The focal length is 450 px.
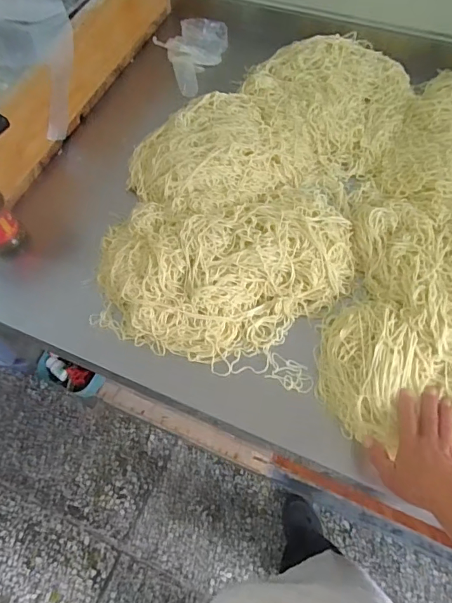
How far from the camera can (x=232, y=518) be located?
125.0 cm

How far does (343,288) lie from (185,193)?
296 millimetres

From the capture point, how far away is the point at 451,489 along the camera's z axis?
43.8 centimetres

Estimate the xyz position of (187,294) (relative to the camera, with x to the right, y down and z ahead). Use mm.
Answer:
(-56, -10, 661)

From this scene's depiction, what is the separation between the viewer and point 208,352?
64.9cm

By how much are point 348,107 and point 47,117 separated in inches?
21.07

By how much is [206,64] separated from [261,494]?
1.09 meters

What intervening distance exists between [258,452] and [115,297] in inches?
20.04

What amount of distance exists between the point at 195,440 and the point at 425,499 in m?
0.62

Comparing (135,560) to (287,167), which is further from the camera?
(135,560)

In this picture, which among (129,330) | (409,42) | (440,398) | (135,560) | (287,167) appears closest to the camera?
(440,398)

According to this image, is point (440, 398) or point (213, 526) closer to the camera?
point (440, 398)

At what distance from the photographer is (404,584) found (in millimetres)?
1161

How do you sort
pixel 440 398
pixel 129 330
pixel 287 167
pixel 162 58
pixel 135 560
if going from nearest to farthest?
1. pixel 440 398
2. pixel 129 330
3. pixel 287 167
4. pixel 162 58
5. pixel 135 560

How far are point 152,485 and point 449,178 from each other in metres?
1.09

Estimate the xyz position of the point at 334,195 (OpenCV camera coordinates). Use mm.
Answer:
(185, -180, 764)

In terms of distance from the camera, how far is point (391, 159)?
2.519ft

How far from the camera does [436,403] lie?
22.58 inches

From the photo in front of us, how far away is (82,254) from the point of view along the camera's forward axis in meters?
0.94

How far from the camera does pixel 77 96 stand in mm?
835

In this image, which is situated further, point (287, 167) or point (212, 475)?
point (212, 475)

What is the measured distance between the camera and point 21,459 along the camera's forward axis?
4.451ft

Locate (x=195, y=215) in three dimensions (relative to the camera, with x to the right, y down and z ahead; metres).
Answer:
(-0.047, -0.132, 0.692)
